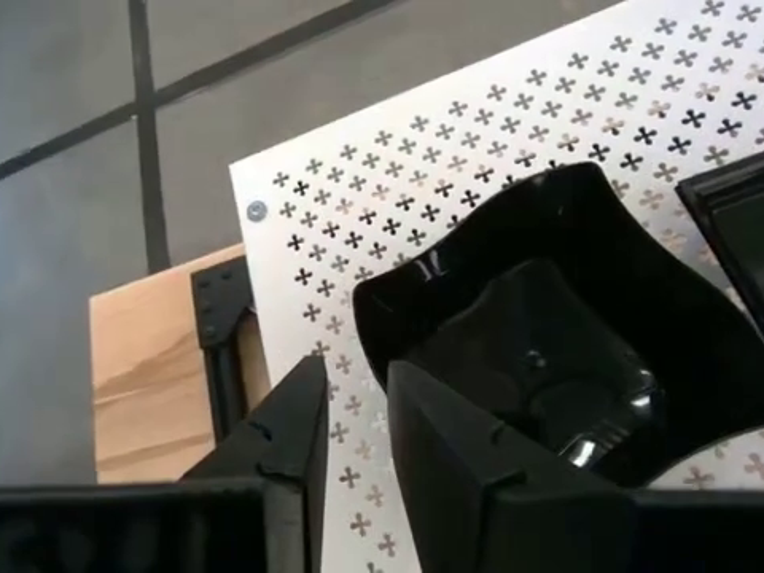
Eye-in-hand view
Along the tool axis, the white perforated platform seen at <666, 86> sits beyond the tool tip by 10.4 cm.
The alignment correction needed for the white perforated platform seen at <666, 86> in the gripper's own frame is 11.7 cm to the right and 6.2 cm up.
